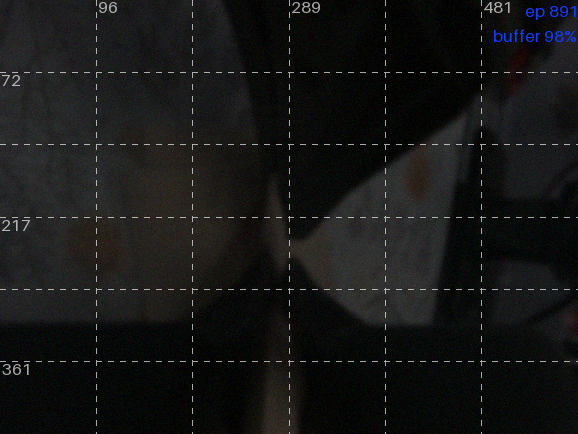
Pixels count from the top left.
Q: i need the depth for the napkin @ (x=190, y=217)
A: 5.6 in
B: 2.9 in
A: A
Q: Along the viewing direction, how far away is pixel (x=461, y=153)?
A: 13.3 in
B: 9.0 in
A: A
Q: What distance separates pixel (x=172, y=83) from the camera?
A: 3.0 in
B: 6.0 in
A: B
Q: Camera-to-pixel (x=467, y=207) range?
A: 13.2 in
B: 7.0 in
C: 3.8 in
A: A
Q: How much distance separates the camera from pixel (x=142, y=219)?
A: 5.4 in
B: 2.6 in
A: A
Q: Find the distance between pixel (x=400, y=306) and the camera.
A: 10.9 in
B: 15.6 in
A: A
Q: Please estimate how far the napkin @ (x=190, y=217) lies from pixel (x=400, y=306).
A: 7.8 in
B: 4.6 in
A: A
